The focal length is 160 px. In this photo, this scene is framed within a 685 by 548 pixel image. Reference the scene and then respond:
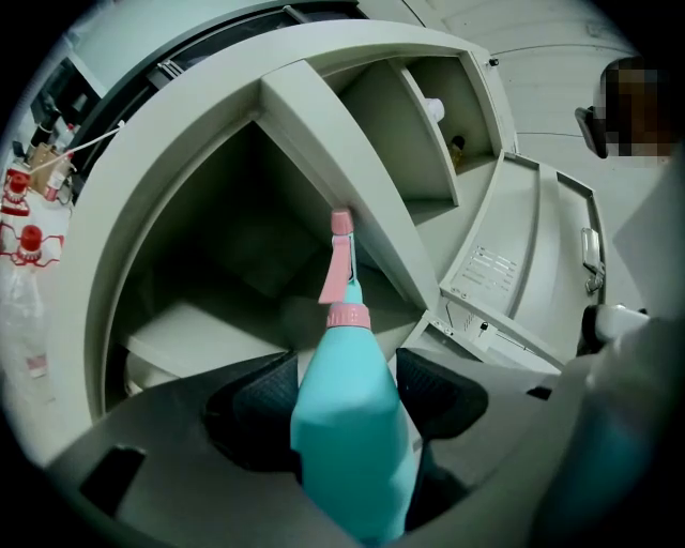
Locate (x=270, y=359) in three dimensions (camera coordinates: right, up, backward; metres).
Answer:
(-0.034, -0.040, -0.066)

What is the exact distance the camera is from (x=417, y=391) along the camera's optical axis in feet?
0.207

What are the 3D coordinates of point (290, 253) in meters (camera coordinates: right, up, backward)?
(-0.162, 0.060, -0.482)

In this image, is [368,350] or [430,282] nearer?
[368,350]

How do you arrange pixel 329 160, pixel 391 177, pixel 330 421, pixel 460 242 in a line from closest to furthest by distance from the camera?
pixel 330 421, pixel 329 160, pixel 460 242, pixel 391 177

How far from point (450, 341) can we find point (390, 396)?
0.503 ft

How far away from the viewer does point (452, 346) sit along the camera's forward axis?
0.550 ft

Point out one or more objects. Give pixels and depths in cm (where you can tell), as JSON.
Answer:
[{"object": "pink trigger nozzle", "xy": [340, 268]}, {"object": "teal spray bottle", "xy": [348, 423], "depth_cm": 5.6}]

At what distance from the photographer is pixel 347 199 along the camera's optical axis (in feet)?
0.330

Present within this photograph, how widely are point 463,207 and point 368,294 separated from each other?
0.252 metres

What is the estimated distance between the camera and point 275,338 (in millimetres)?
298

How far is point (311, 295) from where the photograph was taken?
388 mm

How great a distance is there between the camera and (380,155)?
11.85 inches

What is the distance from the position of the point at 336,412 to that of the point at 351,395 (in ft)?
0.034

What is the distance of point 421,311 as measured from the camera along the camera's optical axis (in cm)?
20.5

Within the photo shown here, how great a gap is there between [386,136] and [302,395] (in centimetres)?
38.0

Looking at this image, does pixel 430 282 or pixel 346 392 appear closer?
pixel 346 392

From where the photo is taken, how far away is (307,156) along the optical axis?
0.270 ft
